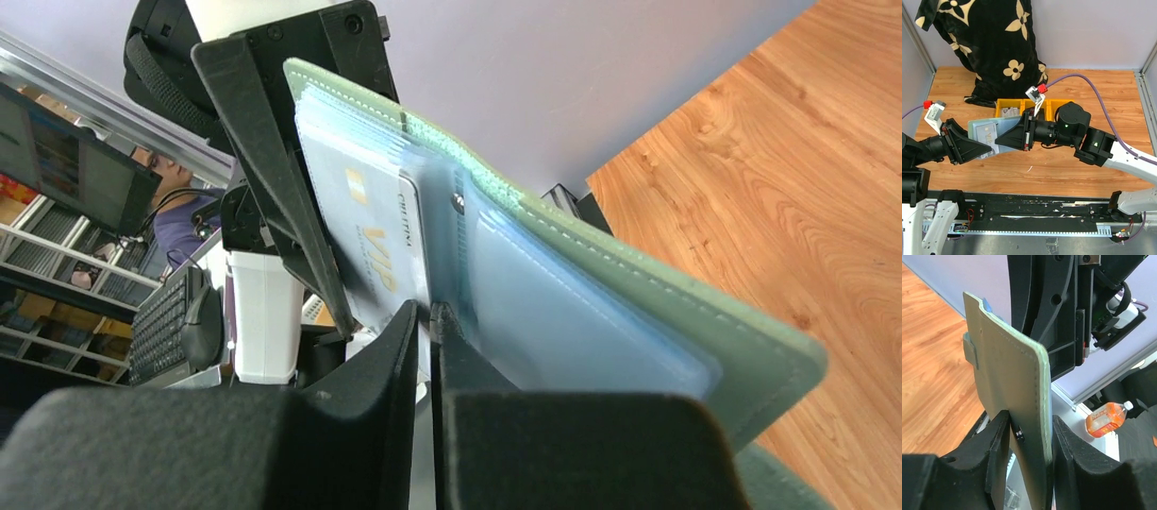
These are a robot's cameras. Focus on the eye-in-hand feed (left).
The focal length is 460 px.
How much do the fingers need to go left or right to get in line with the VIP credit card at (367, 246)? 2.0 cm to the left
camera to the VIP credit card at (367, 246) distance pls around 15.2 cm
